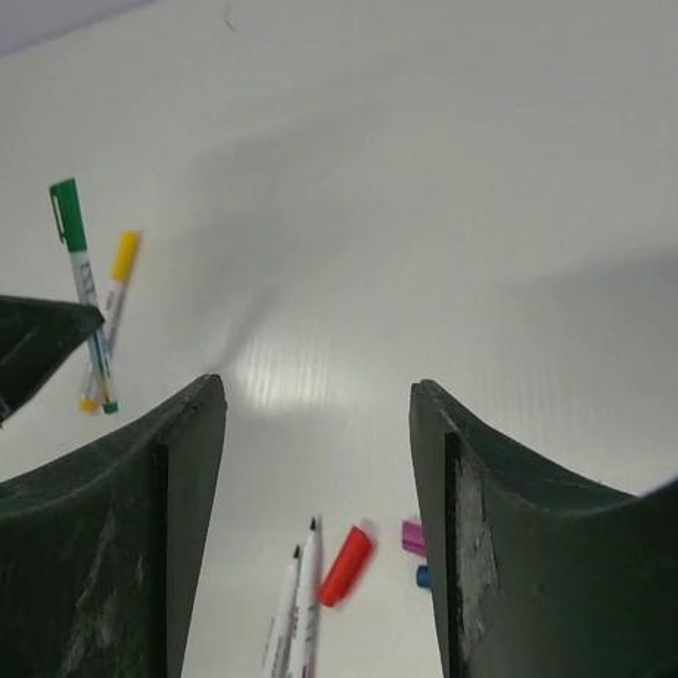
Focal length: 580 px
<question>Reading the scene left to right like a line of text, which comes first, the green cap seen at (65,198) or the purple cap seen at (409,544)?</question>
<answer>the green cap</answer>
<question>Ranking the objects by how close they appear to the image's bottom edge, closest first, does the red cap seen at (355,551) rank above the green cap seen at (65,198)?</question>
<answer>yes</answer>
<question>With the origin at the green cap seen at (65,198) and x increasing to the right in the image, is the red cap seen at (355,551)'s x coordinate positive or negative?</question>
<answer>positive</answer>
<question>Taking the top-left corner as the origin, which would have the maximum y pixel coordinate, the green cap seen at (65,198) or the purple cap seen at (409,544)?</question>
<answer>the purple cap</answer>
